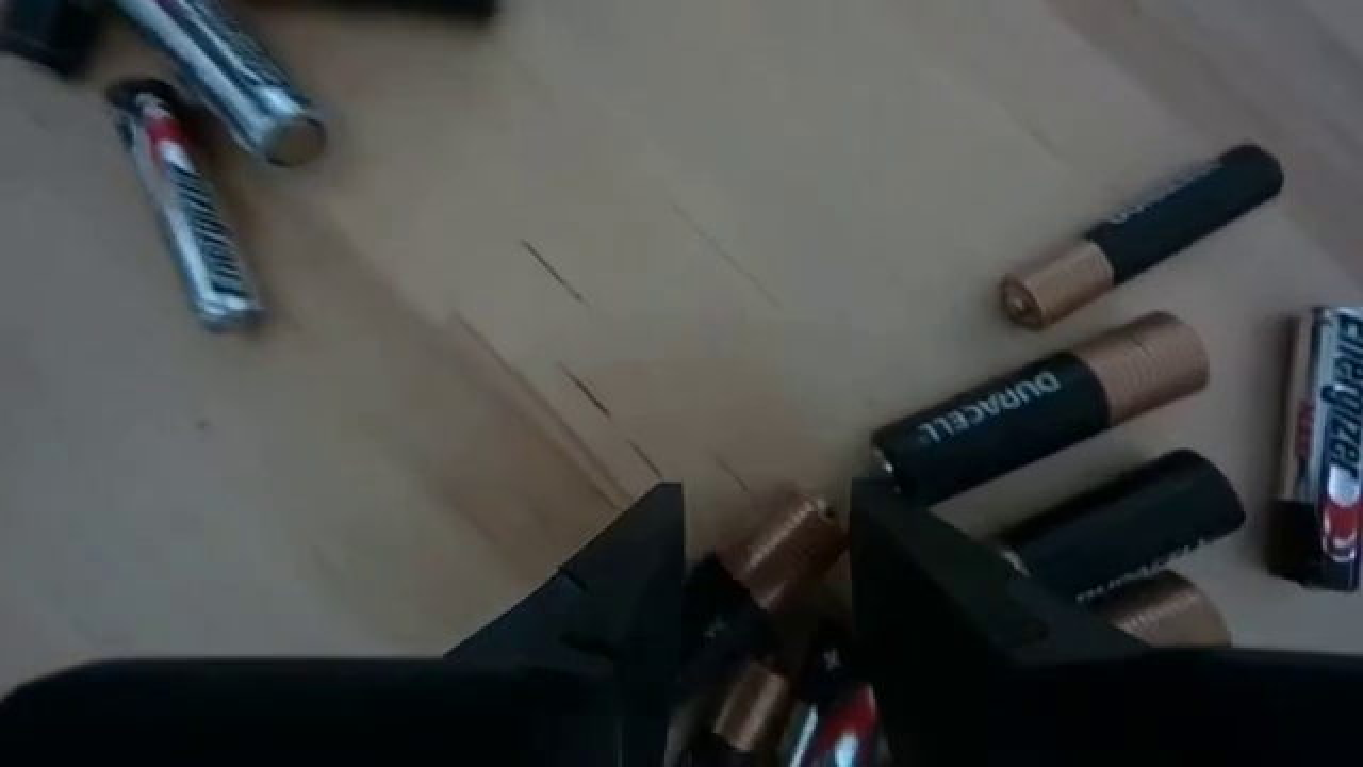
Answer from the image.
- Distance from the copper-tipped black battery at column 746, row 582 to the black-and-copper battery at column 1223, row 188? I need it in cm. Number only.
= 9.5
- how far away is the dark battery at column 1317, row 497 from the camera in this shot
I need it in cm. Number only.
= 10.6
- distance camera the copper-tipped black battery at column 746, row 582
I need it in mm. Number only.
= 107
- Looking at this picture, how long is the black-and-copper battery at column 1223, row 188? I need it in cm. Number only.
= 4.6
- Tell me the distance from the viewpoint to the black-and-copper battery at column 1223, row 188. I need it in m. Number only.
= 0.106
